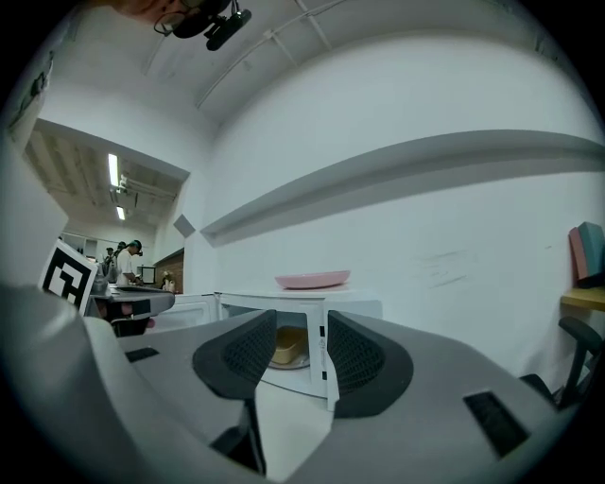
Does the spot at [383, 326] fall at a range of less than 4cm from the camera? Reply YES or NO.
NO

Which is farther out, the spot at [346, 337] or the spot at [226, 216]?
the spot at [226, 216]

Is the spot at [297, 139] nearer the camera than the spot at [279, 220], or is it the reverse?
the spot at [297, 139]

